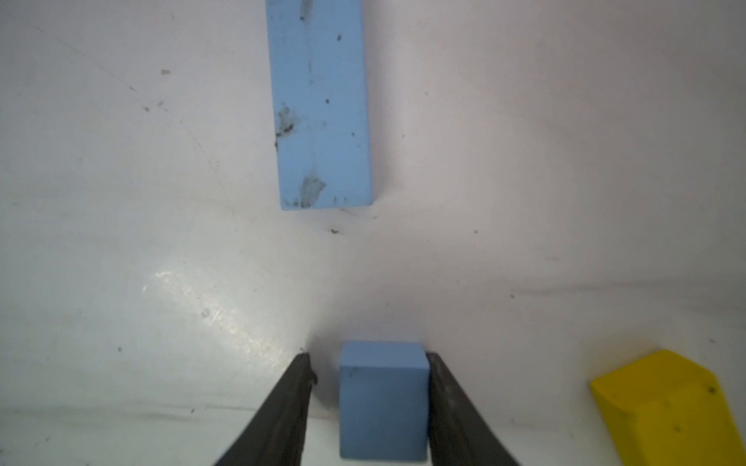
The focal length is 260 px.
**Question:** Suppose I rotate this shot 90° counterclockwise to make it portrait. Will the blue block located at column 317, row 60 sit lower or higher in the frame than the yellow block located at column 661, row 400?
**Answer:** lower

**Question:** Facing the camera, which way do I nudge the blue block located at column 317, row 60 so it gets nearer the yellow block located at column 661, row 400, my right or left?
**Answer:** left

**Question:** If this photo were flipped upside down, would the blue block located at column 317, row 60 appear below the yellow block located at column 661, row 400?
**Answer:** yes

